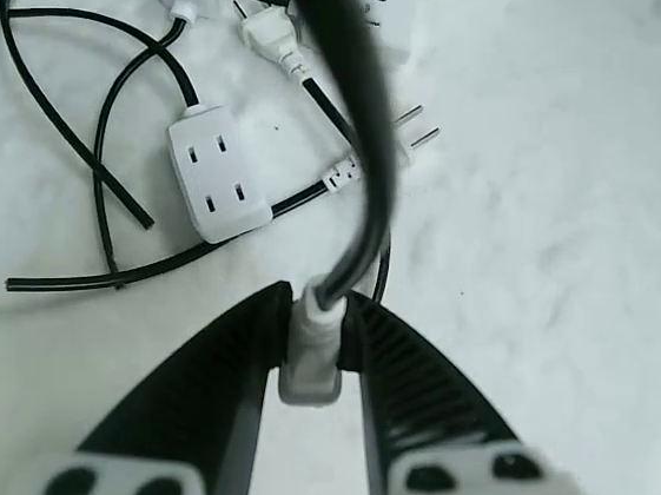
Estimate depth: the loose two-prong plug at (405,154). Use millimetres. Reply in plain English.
By my estimate, the loose two-prong plug at (405,154) is 220 mm from the camera.
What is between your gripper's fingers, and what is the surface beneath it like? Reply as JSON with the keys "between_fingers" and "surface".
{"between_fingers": "a white connector on a black cord", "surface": "a white surface"}
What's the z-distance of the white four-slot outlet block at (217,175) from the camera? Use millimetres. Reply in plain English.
The white four-slot outlet block at (217,175) appears at a camera distance of 208 mm.
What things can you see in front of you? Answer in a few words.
Black cords, white plugs, white outlet blocks, gripper fingers
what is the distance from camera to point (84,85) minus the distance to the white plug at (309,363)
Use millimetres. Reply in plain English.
Behind the white plug at (309,363), at a greater camera distance, sits point (84,85), by 111 mm.
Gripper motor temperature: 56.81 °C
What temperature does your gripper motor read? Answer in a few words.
56.81 °C
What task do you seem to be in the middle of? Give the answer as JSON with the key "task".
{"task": "picking up or moving electrical cords"}
